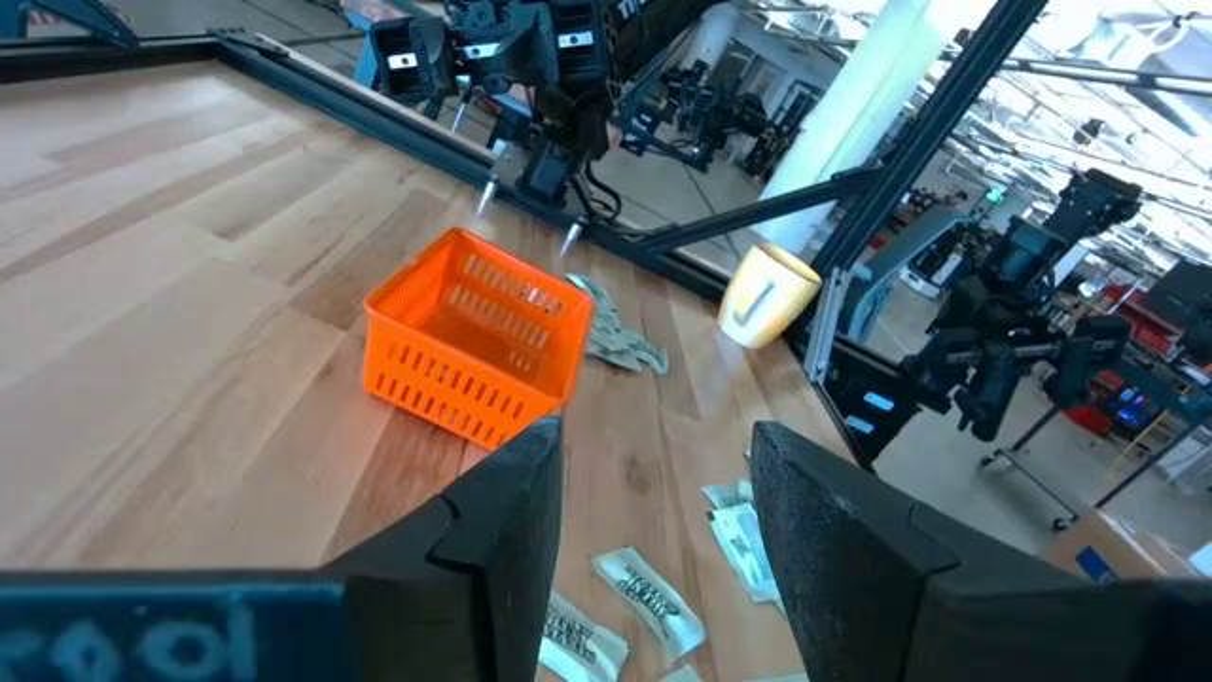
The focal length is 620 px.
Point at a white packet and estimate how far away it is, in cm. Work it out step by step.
Position in the image: (620, 567)
Opposite edges: (611, 552), (691, 648)
Size in pixels = √((691 − 611)² + (648 − 552)²) = 125 px
Real size ≈ 6.0 cm
Distance from the camera = focal length × real size / size in pixels = 620 × 6.0 / 125 = 29.8 cm
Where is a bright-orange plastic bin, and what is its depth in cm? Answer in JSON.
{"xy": [478, 332], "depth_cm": 43.9}
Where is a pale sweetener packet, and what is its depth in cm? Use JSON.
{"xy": [582, 650], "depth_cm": 26.4}
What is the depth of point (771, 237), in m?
0.82
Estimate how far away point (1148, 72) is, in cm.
336.2
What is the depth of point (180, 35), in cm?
59.5
